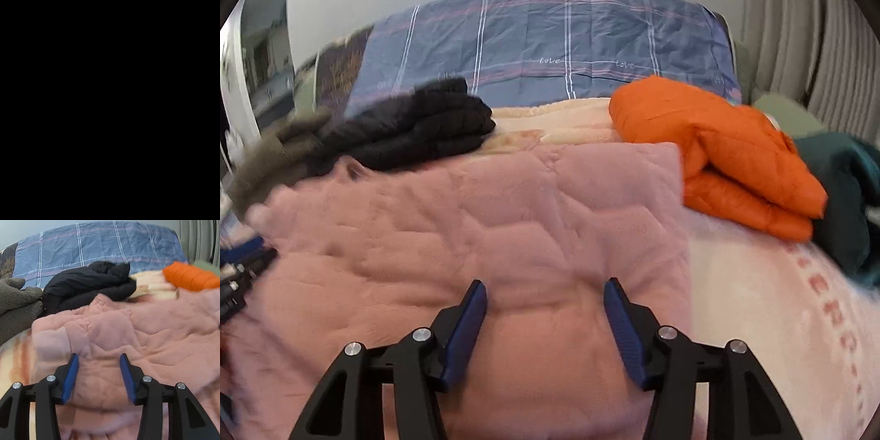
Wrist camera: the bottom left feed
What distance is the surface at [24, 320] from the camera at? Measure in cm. The surface at [24, 320] sits about 21.1 cm away.
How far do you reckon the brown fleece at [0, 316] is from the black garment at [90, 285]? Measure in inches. Looks like 8.8 in.
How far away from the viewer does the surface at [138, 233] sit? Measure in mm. Roughly 754 mm from the viewpoint.
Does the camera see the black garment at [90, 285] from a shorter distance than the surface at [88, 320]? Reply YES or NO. NO
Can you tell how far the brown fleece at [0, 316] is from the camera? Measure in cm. Close to 17.4 cm.
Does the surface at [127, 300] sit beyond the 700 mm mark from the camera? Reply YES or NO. NO
